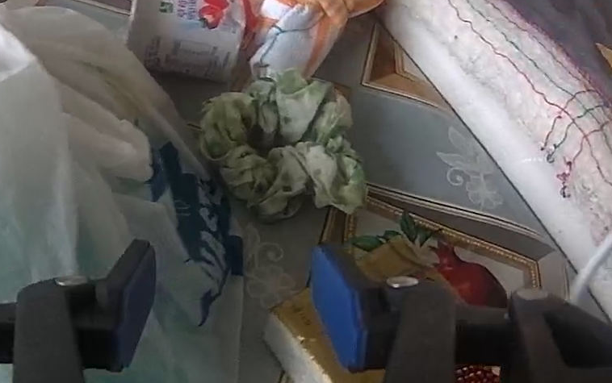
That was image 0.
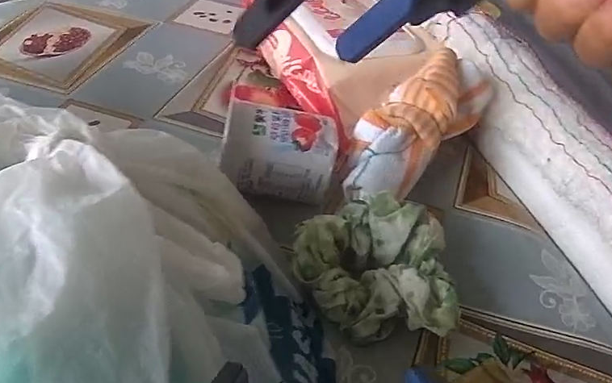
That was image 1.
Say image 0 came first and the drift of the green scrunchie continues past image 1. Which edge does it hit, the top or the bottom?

the bottom

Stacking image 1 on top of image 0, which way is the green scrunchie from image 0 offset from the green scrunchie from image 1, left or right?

left

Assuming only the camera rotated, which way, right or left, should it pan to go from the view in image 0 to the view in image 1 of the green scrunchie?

left

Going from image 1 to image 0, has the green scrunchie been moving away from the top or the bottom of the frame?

the bottom

